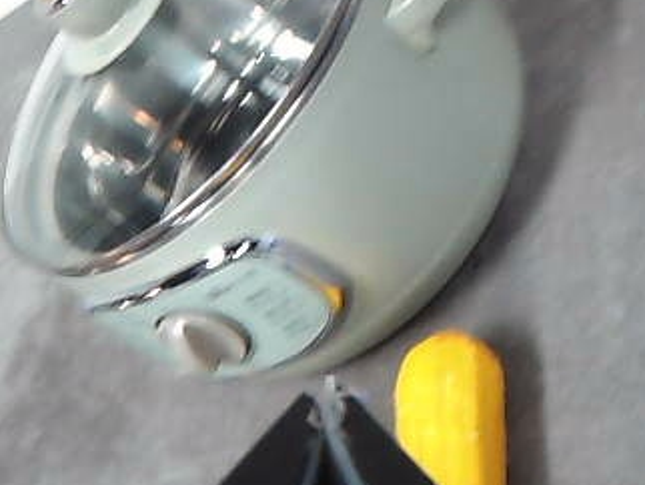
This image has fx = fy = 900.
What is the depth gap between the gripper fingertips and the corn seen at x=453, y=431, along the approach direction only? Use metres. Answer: Estimated 0.175 m.
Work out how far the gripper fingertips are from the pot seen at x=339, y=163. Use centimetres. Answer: I'd put it at 22.0 cm.
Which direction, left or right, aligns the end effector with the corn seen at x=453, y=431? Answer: That's right.
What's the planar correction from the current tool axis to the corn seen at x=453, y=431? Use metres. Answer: It's 0.045 m right and 0.118 m down in the gripper's frame.
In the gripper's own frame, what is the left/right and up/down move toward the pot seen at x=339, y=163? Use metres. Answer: To center the pot seen at x=339, y=163 on the tool axis, the gripper moves 0.003 m right and 0.026 m down.
